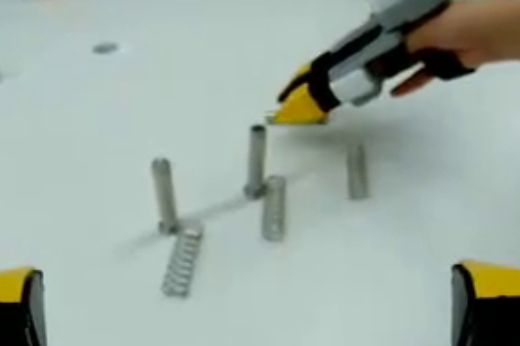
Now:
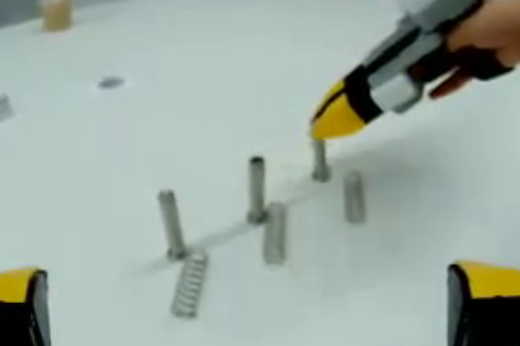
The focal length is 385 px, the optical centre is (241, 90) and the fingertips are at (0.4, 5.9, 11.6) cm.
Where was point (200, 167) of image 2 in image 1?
[195, 134]
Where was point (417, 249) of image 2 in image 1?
[419, 232]
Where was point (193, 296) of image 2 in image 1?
[185, 274]
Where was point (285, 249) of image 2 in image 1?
[284, 225]
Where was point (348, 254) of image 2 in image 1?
[349, 233]
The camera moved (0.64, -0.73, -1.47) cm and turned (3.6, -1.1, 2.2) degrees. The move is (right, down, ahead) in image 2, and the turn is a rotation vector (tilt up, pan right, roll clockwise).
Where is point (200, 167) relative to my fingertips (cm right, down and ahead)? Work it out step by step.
Match in image 1: (195, 134)
Lens distortion: small
Corrected for the turn = (195, 134) rotated by (-3.6, 1.1, -2.2) degrees = (204, 160)
Disparity in y = 160 − 167 = -7 px, too small to triangulate
Estimated depth ≈ 36.1 cm
Right of the camera = (x − centre x) × depth ÷ focal length = (200 − 241) × 36.1 ÷ 385 = -3.8 cm
Down from the camera = (y − centre y) × depth ÷ focal length = (167 − 90) × 36.1 ÷ 385 = 7.2 cm
From the fingertips = (right, down, depth) − fingertips = (-3.8, 7.2, 36.1) − (0.4, 5.9, 11.6) = (-4.2, 1.3, 24.5) cm
Between the fingers? no
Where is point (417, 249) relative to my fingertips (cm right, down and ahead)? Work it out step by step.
Match in image 1: (419, 232)
Lens distortion: large, but it has little effect on this depth
Corrected for the turn = (419, 232) rotated by (-3.6, 1.1, -2.2) degrees = (439, 254)
Disparity in x = 439 − 417 = 22 px
Pixels from centre = 439 − 241 = 198 px
Depth = (focal length × move right − pixels from centre × move ahead) ÷ disparity = (385 × 0.64 − 198 × (-1.47)) ÷ 22 = (246.4 − (-291.06)) ÷ 22 = 537.46 ÷ 22 = 24.4 cm
Right of the camera ≈ 12.9 cm
Down from the camera ≈ 11.6 cm
From the fingertips = (right, down, depth) − fingertips = (12.9, 11.6, 24.4) − (0.4, 5.9, 11.6) = (12.5, 5.7, 12.8) cm
Between the fingers? no
